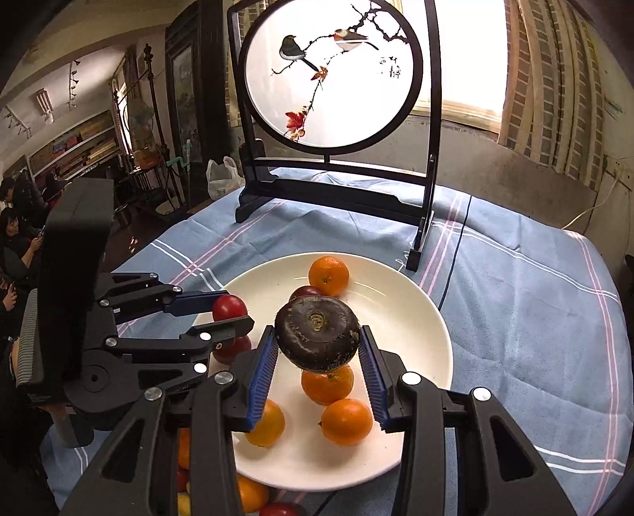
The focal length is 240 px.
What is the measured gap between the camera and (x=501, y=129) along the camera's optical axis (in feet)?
1.702

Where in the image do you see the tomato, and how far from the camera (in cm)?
[229, 308], 17.8 cm

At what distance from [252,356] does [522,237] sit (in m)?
0.501

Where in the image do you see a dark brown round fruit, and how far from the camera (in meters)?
[317,332], 0.109 meters

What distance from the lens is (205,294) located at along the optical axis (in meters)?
0.180

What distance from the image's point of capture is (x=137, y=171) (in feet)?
7.193

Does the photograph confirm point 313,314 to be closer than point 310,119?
Yes

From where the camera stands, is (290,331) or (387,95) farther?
(387,95)

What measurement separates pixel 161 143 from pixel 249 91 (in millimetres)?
1998

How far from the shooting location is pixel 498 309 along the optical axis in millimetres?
246

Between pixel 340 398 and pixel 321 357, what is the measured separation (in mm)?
98

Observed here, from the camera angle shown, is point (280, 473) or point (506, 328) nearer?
point (280, 473)

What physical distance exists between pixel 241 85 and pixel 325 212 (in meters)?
0.291

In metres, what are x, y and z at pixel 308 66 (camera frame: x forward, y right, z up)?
(0.272, -0.015, 0.306)

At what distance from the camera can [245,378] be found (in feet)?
0.261

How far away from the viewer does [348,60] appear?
24.7cm

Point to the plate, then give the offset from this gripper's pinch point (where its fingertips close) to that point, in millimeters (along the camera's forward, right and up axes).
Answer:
(420,334), offset (91, 99, -26)

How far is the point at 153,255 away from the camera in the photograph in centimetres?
38.8

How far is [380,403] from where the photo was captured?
72 millimetres

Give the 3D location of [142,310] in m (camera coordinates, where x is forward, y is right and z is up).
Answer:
(0.146, -0.131, -0.030)
